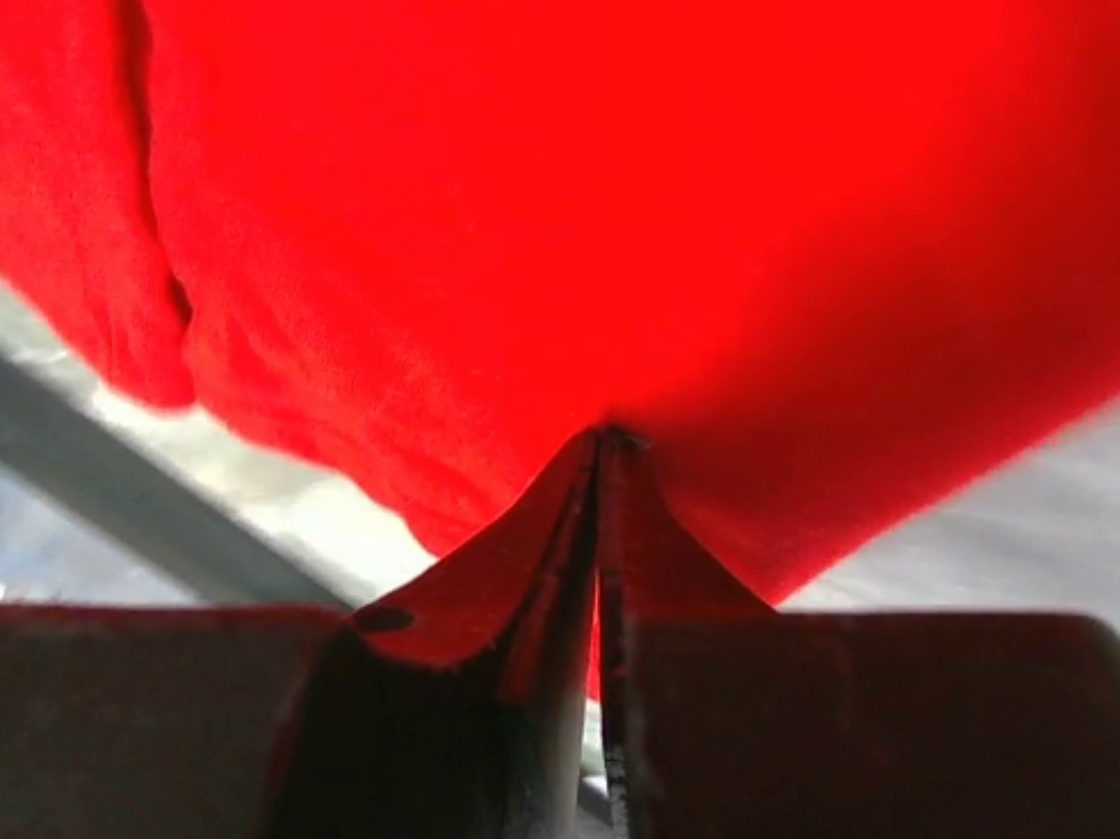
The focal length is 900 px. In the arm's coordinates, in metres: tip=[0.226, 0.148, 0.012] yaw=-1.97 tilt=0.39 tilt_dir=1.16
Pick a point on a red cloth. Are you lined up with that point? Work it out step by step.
Red cloth: pixel (813, 142)
Spot straight below the gripper: (607, 439)
Gap right in the picture ≈ 0.026 m
Gap up in the picture ≈ 0.067 m
Picture right, in the arm's axes = (cos(yaw), sin(yaw)) = (cos(-1.97), sin(-1.97)) = (-0.389, -0.921)
Picture up, in the arm's axes = (-sin(yaw), cos(yaw)) = (0.921, -0.389)
Move = gap right · picture right + gap up · picture up = 0.026 · (-0.389, -0.921) + 0.067 · (0.921, -0.389) = (0.052, -0.050) m
Goal = tip + move = (0.226, 0.148) + (0.052, -0.050) = (0.278, 0.098) m
Distance to move = √(0.052² + (-0.050)²) = 0.072 m
Lined up (within 0.02 m)? 0.072 ≥ 0.02, so no
